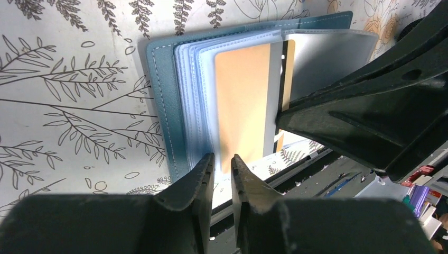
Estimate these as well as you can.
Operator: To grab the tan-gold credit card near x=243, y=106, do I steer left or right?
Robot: right
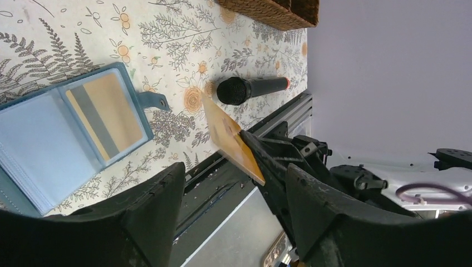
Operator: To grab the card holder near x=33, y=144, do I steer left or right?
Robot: left
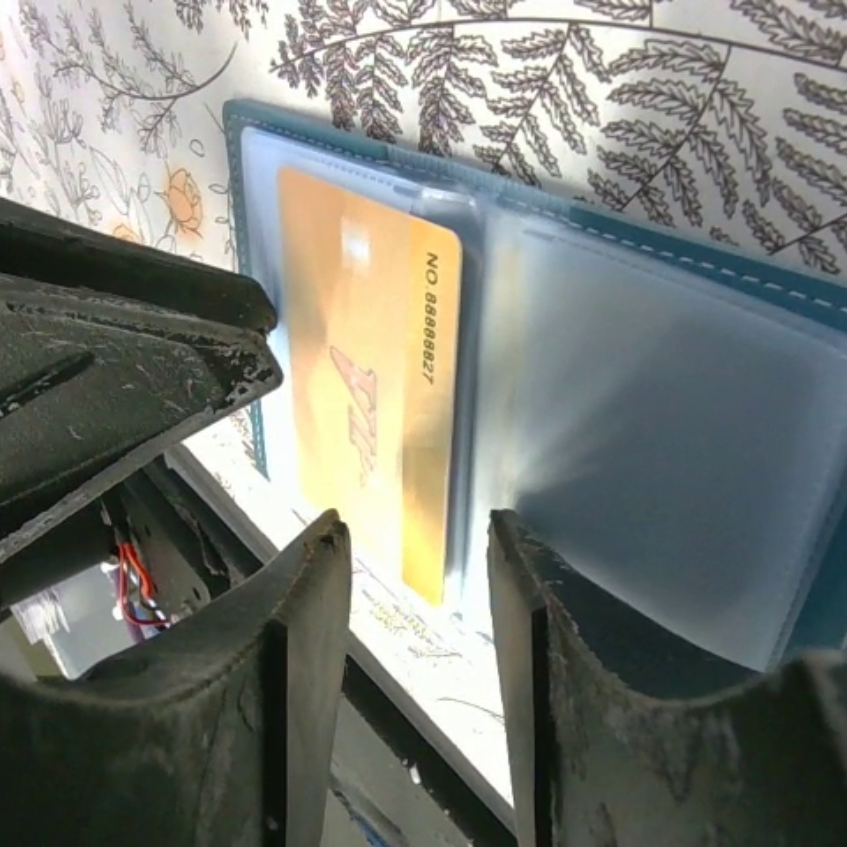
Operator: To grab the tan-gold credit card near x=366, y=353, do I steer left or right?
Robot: left
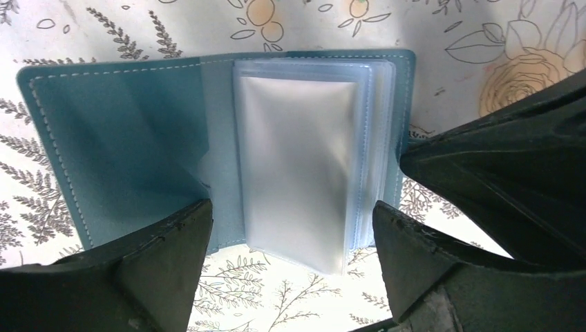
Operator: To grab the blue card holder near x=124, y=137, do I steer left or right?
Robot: left
